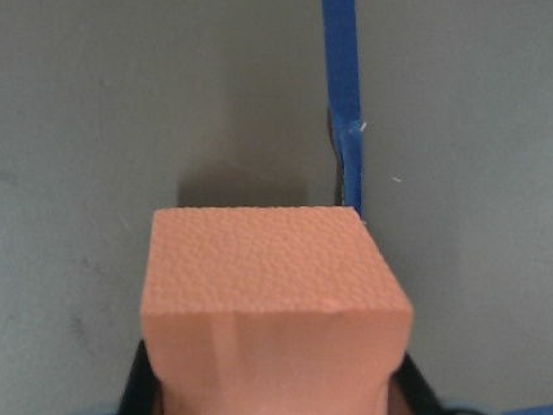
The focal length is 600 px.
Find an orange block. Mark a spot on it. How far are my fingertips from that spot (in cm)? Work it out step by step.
Where the fingertips would meet: at (267, 369), depth ~ 16.0 cm
Orange block: at (276, 313), depth ~ 13.8 cm
Forward = object depth - fingertip depth = 13.8 - 16.0 = -2.2 cm
Right of the fingertips ~ 0.0 cm
Down from the fingertips ~ -2.1 cm
Distance = sqrt(forward**2 + right**2 + down**2) = sqrt((-2.2)**2 + 0.0**2 + (-2.1)**2) = 3.0 cm
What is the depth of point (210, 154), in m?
0.186
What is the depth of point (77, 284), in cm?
19.4
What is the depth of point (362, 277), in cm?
15.2
